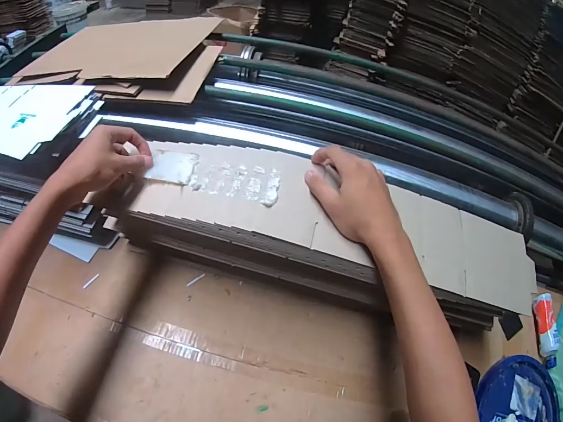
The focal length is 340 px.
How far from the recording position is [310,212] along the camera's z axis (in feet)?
1.329

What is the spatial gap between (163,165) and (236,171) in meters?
0.100

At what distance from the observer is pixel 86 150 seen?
13.31 inches

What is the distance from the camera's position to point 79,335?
433 millimetres

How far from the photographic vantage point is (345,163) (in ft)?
1.299

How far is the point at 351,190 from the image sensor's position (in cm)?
38.1

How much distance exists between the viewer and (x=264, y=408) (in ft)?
1.384

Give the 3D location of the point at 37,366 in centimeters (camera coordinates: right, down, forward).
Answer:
(-37.6, 24.8, 38.2)

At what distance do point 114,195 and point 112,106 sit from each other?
34.7 cm

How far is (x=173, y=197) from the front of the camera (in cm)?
41.0

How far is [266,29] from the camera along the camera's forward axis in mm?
1162

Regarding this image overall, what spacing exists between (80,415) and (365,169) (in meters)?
0.521

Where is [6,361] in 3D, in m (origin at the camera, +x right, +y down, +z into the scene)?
(-0.445, 0.250, 0.371)

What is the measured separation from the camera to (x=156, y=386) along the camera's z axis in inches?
16.32

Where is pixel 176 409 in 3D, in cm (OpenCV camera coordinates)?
(-13.8, 28.6, 40.0)
